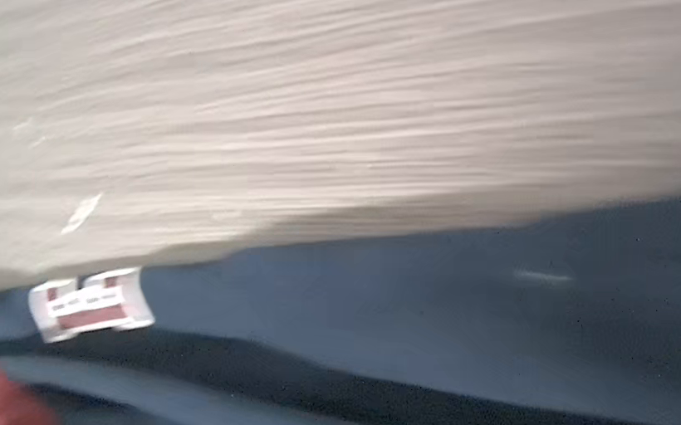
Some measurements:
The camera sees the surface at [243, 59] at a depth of 21.5cm.
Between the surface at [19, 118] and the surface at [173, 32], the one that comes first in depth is the surface at [173, 32].
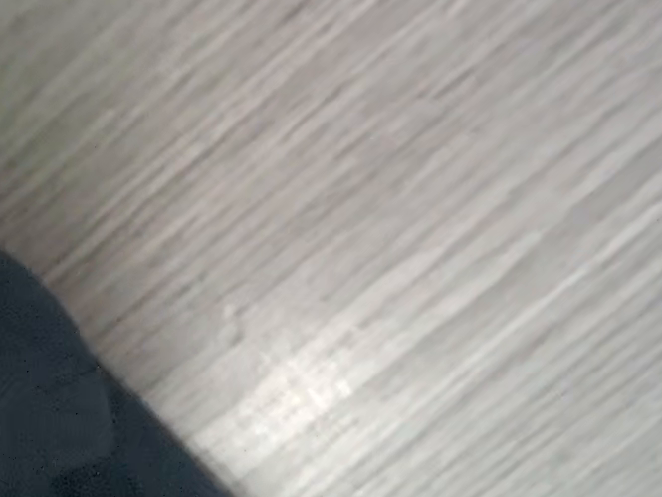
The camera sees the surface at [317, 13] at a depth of 9.3cm.
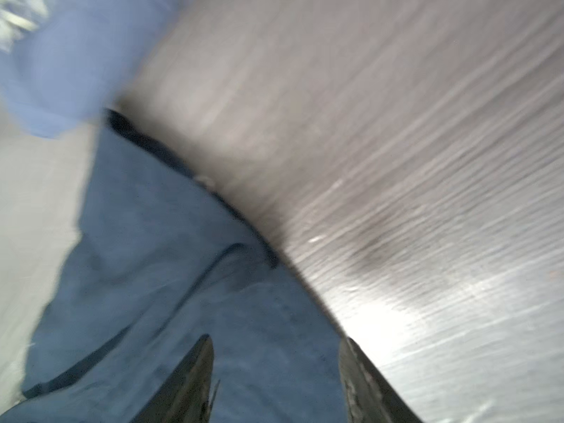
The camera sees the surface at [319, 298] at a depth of 13.1cm.
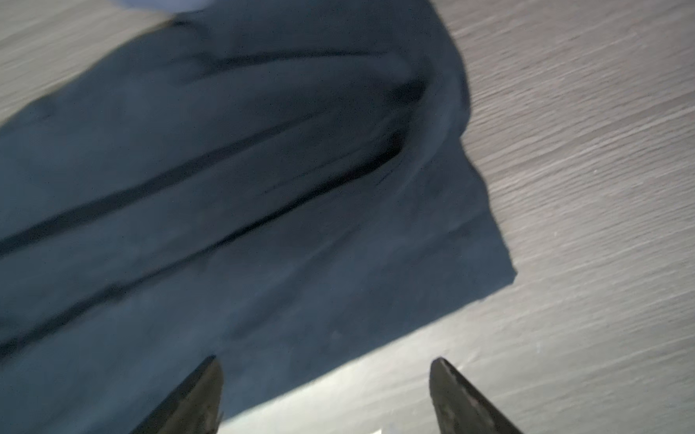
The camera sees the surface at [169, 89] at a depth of 15.1cm.
